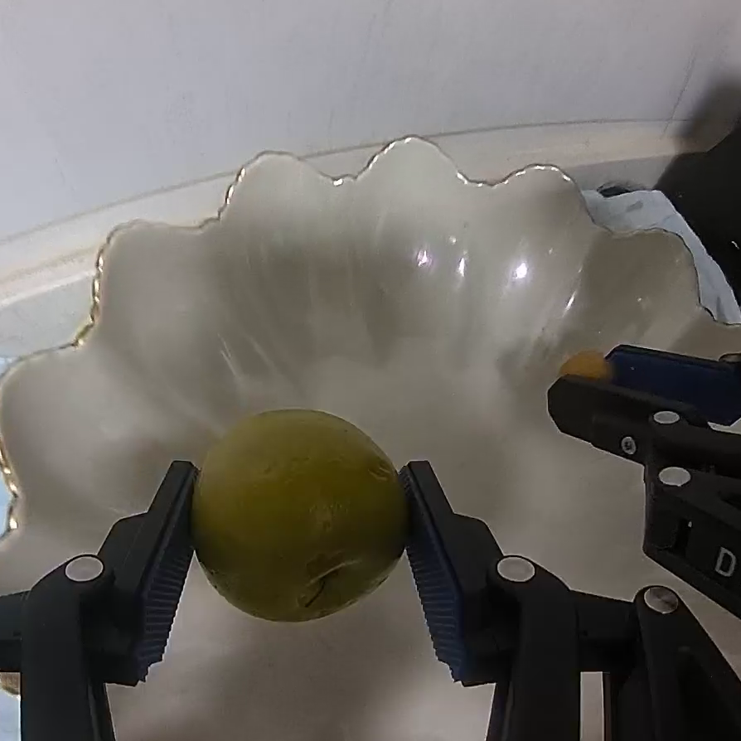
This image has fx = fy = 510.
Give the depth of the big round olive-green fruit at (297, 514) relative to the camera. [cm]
8.9 centimetres

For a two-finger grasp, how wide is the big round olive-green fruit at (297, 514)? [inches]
1.7 inches

